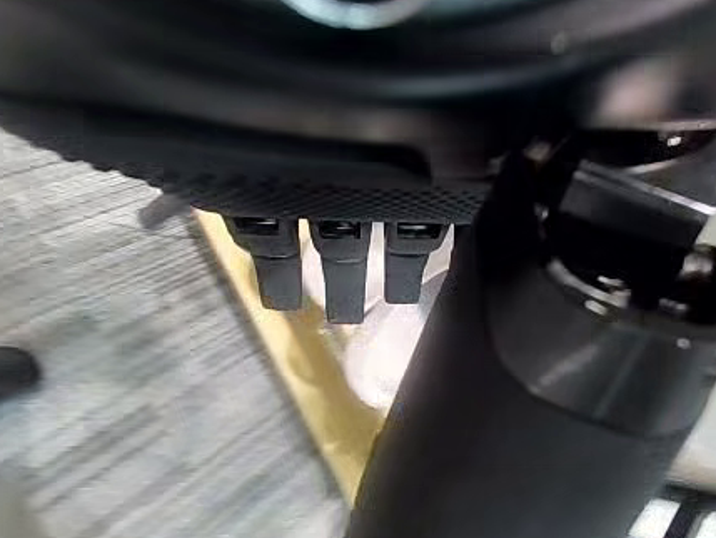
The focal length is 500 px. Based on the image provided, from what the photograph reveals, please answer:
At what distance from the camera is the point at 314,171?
0.06 metres

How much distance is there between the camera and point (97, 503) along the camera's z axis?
56.7cm

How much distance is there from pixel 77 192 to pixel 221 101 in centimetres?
60.1

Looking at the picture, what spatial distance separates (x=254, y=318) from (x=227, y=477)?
20.8 centimetres

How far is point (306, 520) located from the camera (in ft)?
2.29

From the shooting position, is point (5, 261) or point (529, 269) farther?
point (5, 261)

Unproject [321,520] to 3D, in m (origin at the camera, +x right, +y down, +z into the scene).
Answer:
(-0.054, 0.366, 0.711)

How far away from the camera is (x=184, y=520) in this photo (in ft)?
2.01

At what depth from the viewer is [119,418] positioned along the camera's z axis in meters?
0.58

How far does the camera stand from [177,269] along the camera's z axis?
0.63 meters

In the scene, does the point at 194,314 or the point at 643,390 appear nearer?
the point at 643,390

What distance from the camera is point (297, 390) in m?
0.65

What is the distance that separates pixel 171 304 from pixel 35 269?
0.14 meters

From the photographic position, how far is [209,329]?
25.30 inches

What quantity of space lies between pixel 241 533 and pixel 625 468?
2.312ft

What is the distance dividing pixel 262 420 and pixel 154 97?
26.27 inches

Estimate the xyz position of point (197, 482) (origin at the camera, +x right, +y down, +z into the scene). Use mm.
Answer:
(-198, 265, 623)

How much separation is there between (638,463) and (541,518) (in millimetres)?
12

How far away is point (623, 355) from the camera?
0.05 meters

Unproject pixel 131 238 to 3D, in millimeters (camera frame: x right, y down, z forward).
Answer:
(-255, -33, 602)
